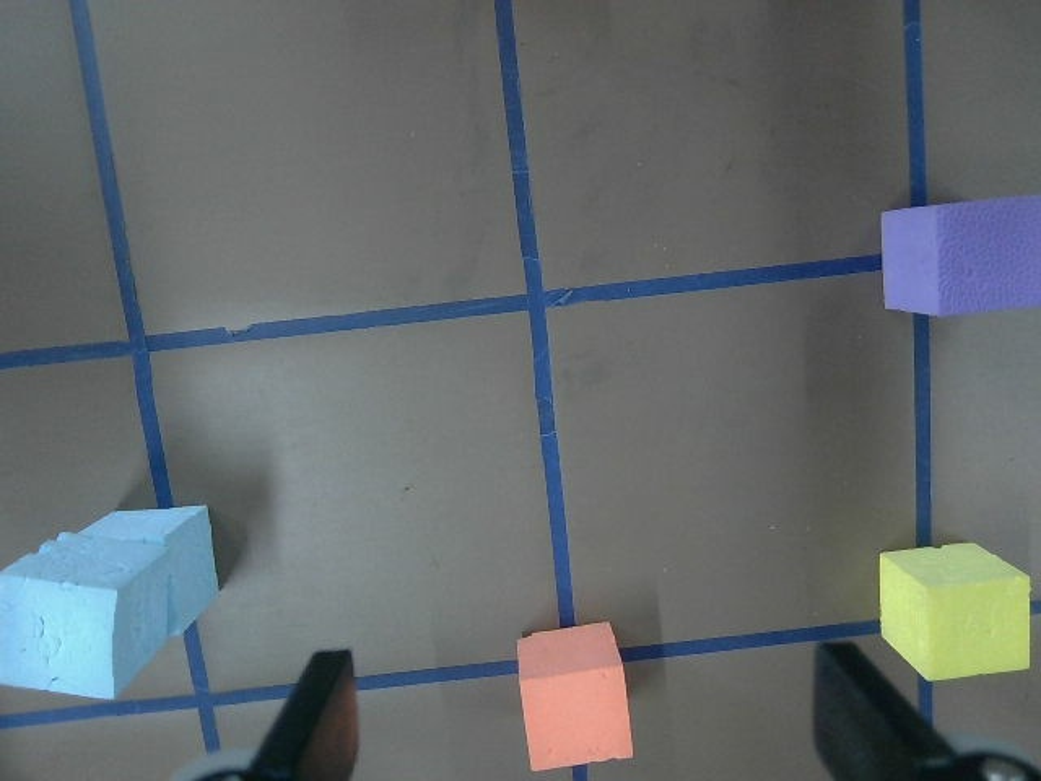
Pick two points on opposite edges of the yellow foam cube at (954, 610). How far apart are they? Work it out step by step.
Actual size ≈ 8.2 cm
Edges: (954, 545), (954, 677)
Apparent size = 677 − 545 = 132 px
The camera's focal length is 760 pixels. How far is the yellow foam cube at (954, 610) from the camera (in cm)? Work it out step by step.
Depth = focal length × actual size ÷ apparent size = 760 × 8.2 ÷ 132 = 47.2 cm
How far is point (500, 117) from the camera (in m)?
0.445
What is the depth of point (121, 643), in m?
0.377
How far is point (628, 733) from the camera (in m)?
0.443
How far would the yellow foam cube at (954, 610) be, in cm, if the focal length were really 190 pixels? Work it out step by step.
Depth = focal length × actual size ÷ apparent size = 190 × 8.2 ÷ 132 = 11.8 cm
